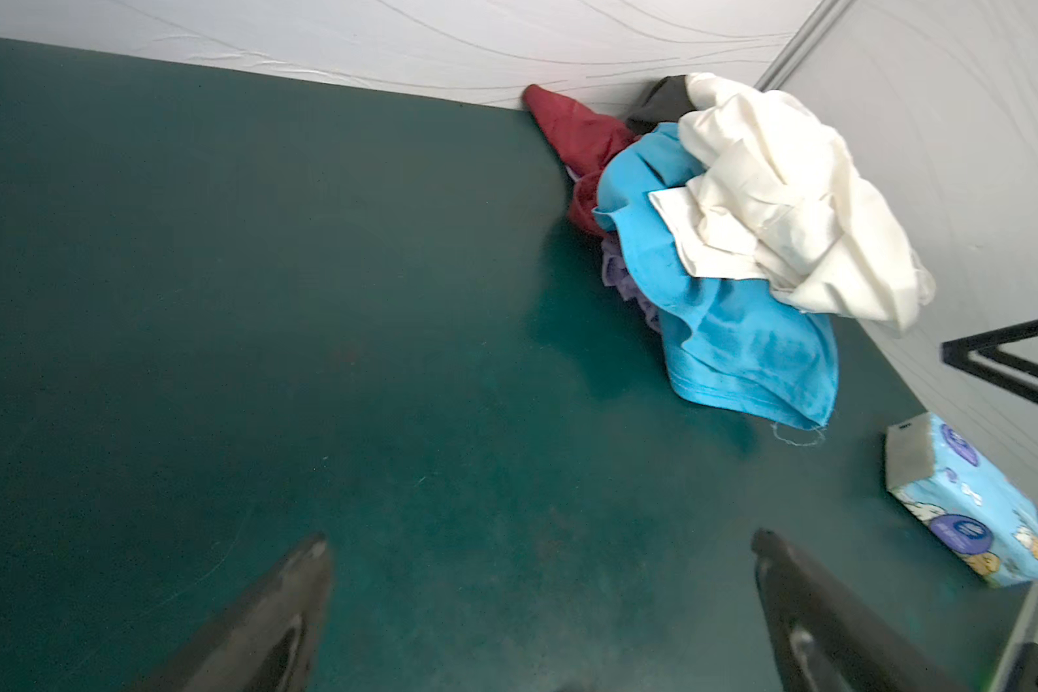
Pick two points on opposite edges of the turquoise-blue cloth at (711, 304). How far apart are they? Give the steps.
Physical span ≈ 31.3 cm
Edges: (605, 169), (810, 429)
Apparent span = √((810 - 605)² + (429 - 169)²) = 331 px
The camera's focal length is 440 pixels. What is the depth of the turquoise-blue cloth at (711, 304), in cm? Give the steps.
Depth = focal length · physical span / apparent span = 440 · 31.3 / 331 = 41.6 cm
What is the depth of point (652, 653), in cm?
29.9
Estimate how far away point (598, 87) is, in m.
0.62
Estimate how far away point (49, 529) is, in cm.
20.7
